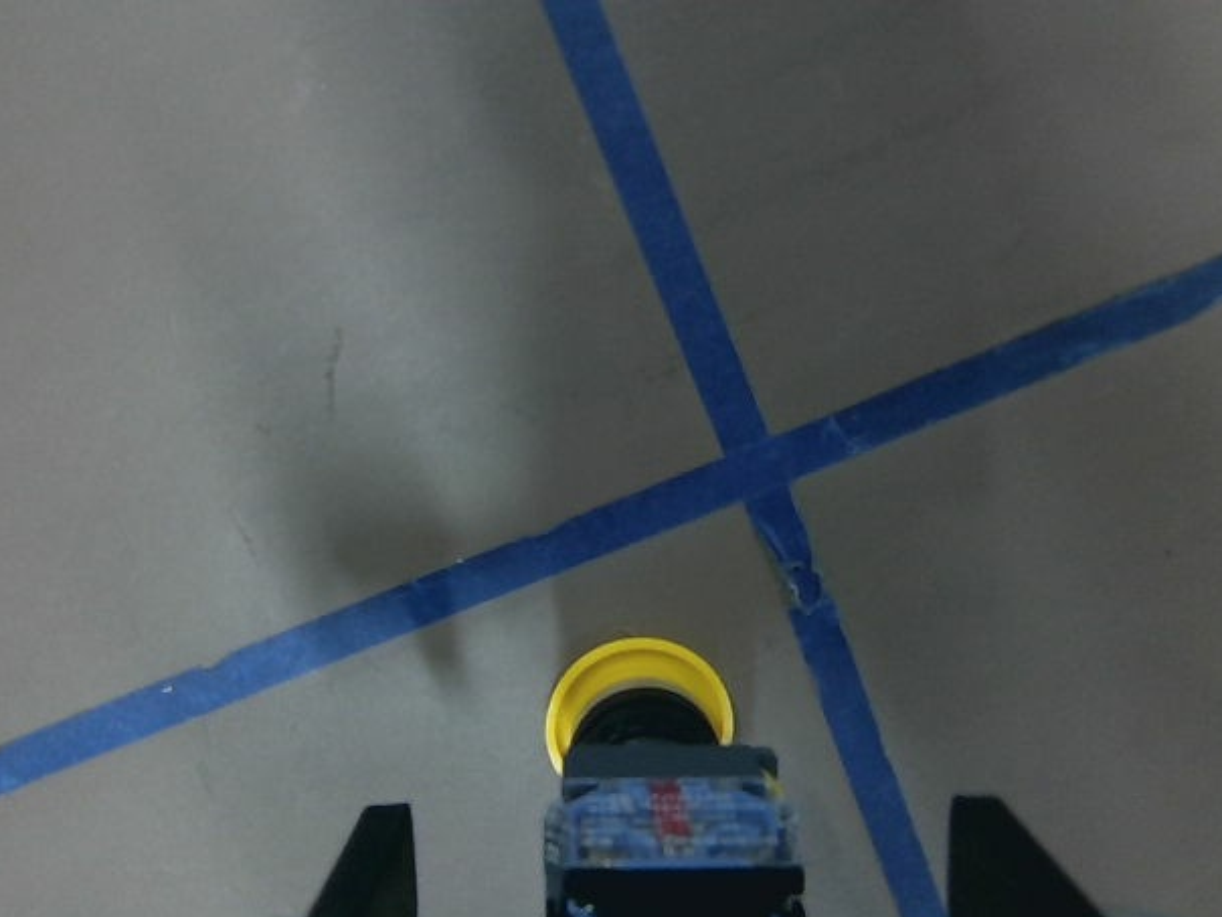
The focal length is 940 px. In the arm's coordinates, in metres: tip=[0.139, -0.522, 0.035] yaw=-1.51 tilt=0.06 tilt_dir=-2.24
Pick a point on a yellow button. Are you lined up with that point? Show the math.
Yellow button: at (642, 662)
Going straight down, the gripper lands at: (675, 826)
Gap right in the picture ~ -0.002 m
Gap up in the picture ~ 0.016 m
Picture right, in the arm's axes = (cos(yaw), sin(yaw)) = (cos(-1.51), sin(-1.51)) = (0.061, -0.998)
Picture up, in the arm's axes = (-sin(yaw), cos(yaw)) = (0.998, 0.061)
Move = gap right * picture right + gap up * picture up = -0.002 * (0.061, -0.998) + 0.016 * (0.998, 0.061) = (0.016, 0.003) m
New position = tip + move = (0.139, -0.522) + (0.016, 0.003) = (0.155, -0.519) m
Length of the move = sqrt(0.016**2 + 0.003**2) = 0.016 m
Lined up (within 0.02 m)? 0.016 < 0.02, so yes
